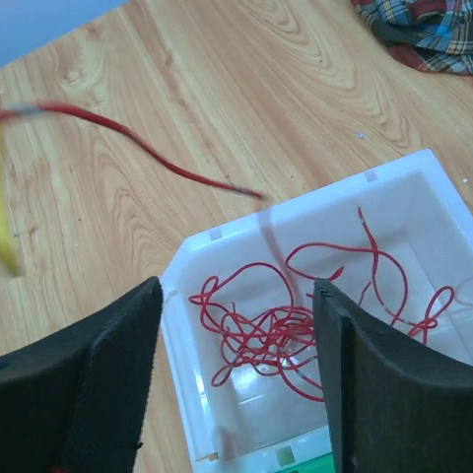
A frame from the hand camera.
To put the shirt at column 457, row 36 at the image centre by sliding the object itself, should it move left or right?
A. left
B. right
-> A
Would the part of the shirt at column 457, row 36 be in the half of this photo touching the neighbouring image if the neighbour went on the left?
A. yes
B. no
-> B
